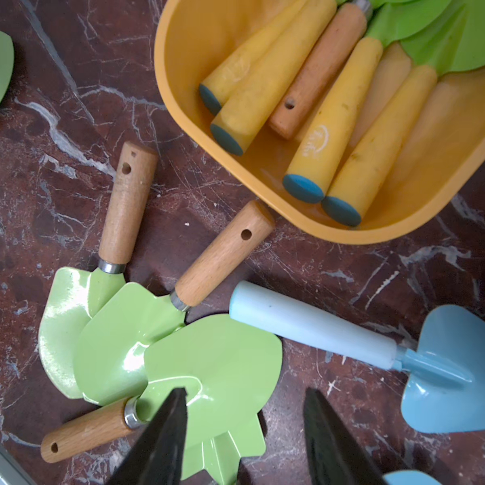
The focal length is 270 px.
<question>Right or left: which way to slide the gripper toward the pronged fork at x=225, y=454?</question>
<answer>Left.</answer>
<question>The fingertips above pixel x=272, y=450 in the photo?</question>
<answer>Yes.</answer>
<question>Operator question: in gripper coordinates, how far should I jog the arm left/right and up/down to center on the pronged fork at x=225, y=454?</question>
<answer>1.5 cm left / 12.6 cm down.</answer>
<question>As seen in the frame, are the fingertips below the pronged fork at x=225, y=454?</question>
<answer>No.</answer>
